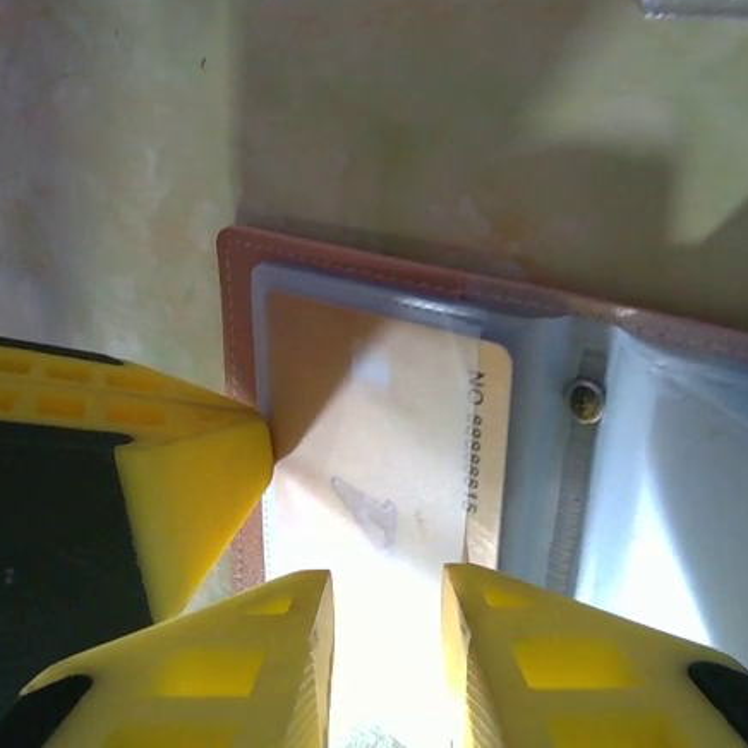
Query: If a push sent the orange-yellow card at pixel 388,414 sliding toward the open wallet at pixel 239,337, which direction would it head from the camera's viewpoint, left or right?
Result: left
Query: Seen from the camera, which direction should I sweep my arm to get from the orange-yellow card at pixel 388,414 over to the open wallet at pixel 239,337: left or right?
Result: left
